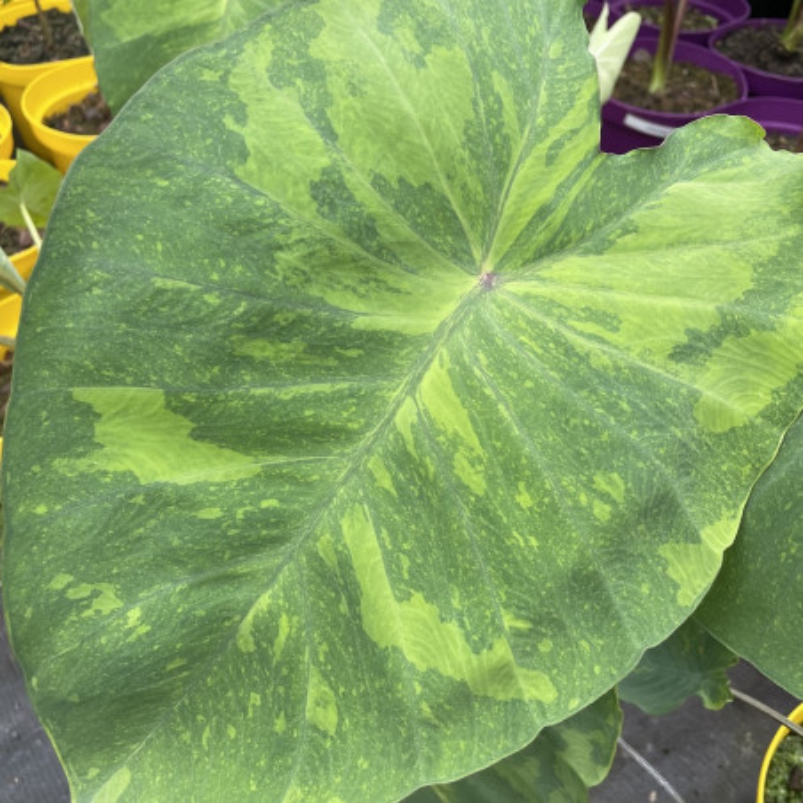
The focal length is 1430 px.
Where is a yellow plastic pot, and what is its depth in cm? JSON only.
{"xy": [59, 102], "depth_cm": 177.3}
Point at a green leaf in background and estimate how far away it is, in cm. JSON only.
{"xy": [681, 672], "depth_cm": 111.8}
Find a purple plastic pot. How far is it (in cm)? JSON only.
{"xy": [661, 123], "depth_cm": 159.5}
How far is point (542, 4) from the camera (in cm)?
94.0
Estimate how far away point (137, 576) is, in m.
0.876
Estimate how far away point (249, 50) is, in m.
0.894
